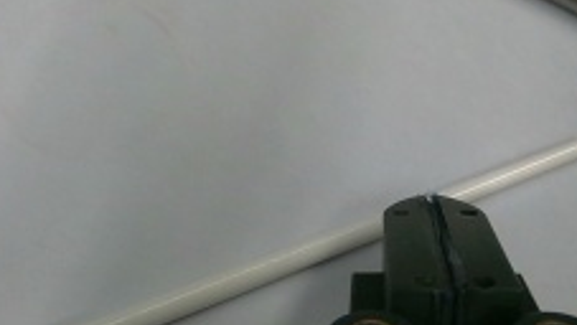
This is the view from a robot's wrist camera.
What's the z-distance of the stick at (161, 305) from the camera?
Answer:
It's roughly 4.7 in from the lens.
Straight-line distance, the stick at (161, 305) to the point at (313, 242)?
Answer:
About 1.3 in apart.
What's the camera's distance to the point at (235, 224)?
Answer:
Depth: 4.8 in.
